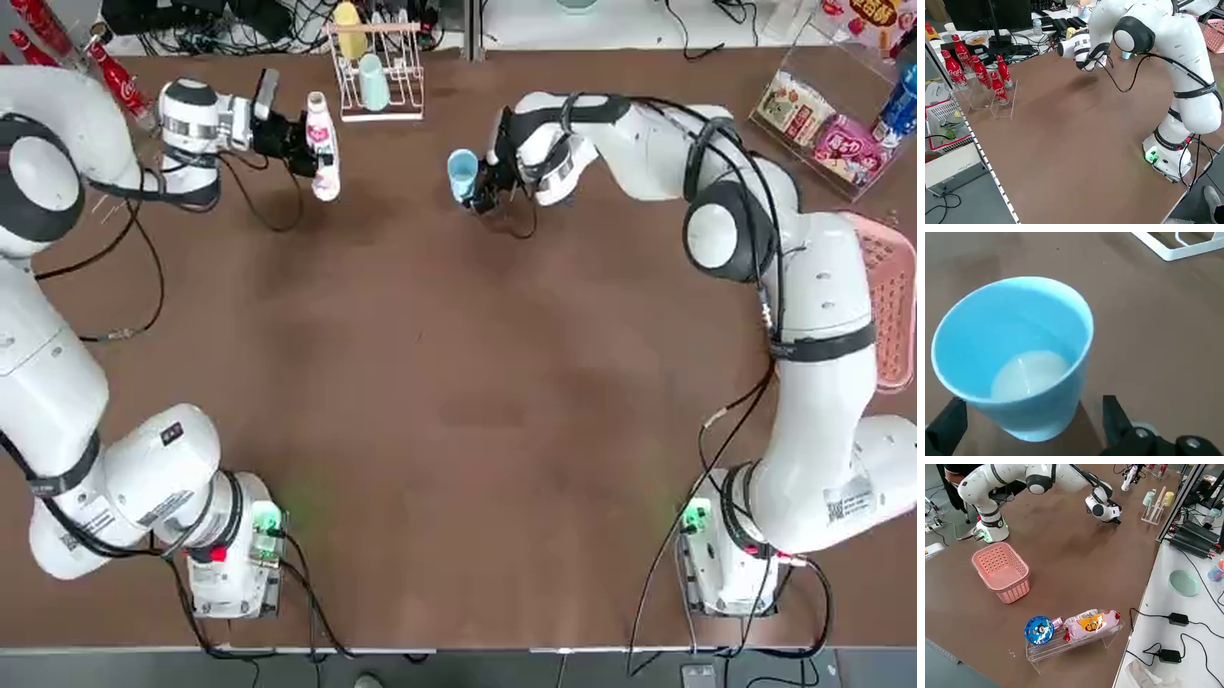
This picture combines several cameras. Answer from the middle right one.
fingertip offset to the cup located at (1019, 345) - 1.3 centimetres to the left / 3.3 centimetres up / 1.2 centimetres forward
